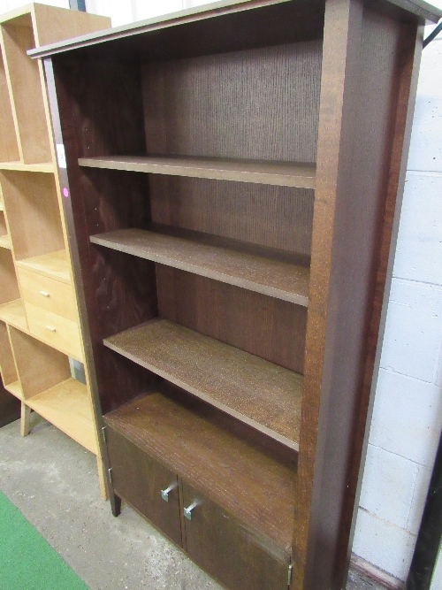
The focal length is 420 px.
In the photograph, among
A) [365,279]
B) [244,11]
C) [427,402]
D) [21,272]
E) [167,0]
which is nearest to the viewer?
[244,11]

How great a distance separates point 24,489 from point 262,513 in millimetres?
1309

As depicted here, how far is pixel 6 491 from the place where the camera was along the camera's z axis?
196 cm

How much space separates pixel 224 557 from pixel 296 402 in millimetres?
571

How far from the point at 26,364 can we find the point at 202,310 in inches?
46.1

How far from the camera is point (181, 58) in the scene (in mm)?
1312

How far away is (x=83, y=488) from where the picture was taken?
1954 millimetres

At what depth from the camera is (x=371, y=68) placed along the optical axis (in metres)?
0.81

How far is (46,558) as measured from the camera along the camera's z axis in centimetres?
164

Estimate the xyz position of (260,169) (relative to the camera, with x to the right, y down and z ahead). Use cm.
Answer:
(9, -28, 95)

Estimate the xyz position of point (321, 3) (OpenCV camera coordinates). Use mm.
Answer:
(176, -512, 745)

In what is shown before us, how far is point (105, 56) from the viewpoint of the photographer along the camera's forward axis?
1283 mm

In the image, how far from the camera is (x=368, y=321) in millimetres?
1094

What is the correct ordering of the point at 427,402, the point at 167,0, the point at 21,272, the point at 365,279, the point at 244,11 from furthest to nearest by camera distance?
the point at 21,272, the point at 167,0, the point at 427,402, the point at 365,279, the point at 244,11

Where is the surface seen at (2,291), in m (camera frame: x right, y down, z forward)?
(-1.14, -0.02, 2.21)

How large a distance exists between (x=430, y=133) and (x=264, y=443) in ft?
3.49

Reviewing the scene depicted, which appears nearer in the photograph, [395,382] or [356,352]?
[356,352]

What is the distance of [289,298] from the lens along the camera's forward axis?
91 cm

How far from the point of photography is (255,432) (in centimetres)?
150

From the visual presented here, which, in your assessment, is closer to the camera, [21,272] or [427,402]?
[427,402]

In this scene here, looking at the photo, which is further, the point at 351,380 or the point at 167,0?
the point at 167,0

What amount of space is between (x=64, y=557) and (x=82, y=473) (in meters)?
0.44

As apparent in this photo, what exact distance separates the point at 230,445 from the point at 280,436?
478 millimetres
